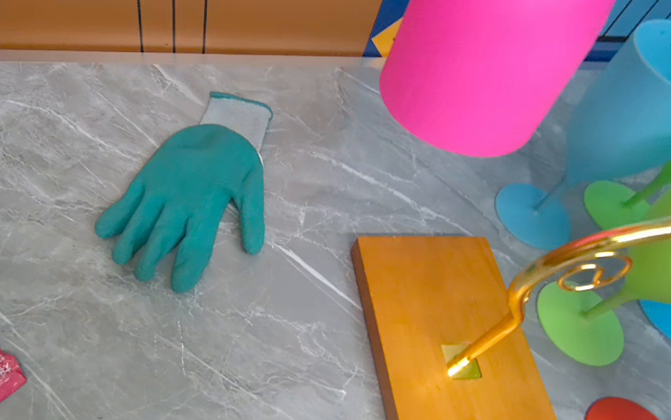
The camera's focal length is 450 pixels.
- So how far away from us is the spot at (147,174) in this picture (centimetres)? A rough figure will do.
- About 38 cm
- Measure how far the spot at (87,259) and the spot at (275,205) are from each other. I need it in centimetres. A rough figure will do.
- About 17 cm
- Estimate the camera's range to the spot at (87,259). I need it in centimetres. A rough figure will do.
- About 34 cm
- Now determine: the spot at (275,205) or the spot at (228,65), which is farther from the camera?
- The spot at (228,65)
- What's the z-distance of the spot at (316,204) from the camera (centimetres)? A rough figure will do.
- About 44 cm
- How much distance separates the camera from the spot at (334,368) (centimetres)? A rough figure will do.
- About 35 cm
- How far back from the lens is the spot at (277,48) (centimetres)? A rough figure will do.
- About 58 cm
